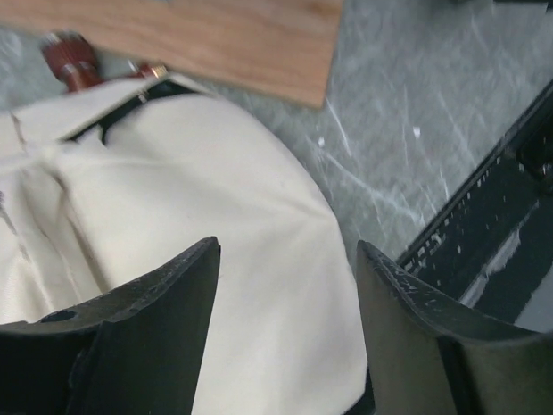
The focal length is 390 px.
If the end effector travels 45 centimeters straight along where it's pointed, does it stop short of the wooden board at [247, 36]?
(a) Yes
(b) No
(b) No
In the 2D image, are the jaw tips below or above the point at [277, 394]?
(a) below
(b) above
(b) above
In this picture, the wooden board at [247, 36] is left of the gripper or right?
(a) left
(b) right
(a) left
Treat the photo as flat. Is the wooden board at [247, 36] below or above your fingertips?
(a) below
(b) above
(b) above
